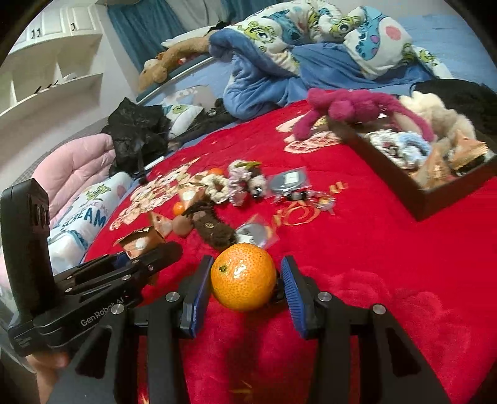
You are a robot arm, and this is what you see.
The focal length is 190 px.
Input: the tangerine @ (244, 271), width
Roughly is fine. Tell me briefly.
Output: Approximately 0.04m.
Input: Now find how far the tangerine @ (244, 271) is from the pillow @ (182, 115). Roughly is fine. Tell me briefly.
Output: 1.34m or so.
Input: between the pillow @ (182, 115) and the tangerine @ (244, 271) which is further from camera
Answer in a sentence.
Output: The pillow sits farther back.
